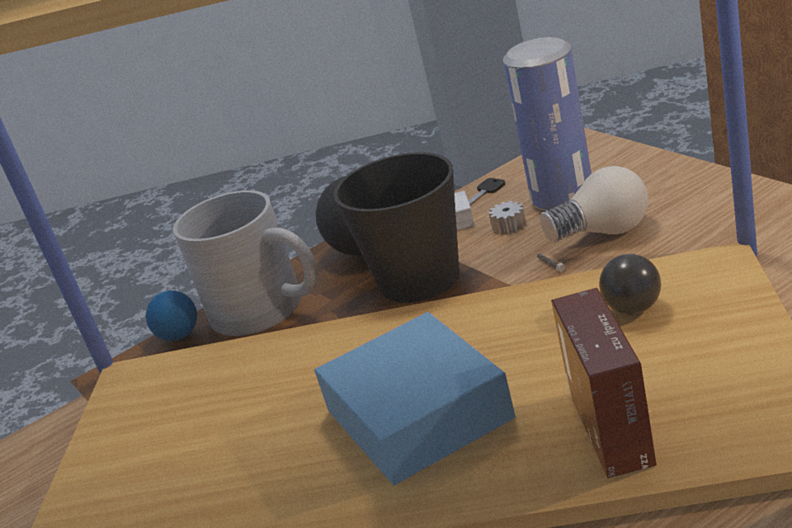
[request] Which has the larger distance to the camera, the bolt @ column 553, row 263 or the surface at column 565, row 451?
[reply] Of the two, the bolt @ column 553, row 263 and the surface at column 565, row 451, the farther is the bolt @ column 553, row 263.
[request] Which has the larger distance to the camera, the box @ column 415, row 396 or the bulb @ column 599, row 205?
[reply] Of the two, the box @ column 415, row 396 and the bulb @ column 599, row 205, the farther is the bulb.
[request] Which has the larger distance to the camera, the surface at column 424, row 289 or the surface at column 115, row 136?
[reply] Of the two, the surface at column 424, row 289 and the surface at column 115, row 136, the farther is the surface at column 115, row 136.
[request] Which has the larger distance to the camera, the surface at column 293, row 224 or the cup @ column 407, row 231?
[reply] Of the two, the surface at column 293, row 224 and the cup @ column 407, row 231, the farther is the surface at column 293, row 224.
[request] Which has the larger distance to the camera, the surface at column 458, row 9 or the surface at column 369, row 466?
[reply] Of the two, the surface at column 458, row 9 and the surface at column 369, row 466, the farther is the surface at column 458, row 9.
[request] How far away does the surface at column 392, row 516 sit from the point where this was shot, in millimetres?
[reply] From where the picture was taken, the surface at column 392, row 516 is about 575 mm away.
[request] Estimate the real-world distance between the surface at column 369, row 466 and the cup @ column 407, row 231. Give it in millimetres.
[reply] The Euclidean distance from the surface at column 369, row 466 to the cup @ column 407, row 231 measures 193 mm.
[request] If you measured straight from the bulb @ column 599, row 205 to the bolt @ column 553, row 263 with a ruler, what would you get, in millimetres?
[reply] The segment joining the bulb @ column 599, row 205 and the bolt @ column 553, row 263 has a length of 55 mm.
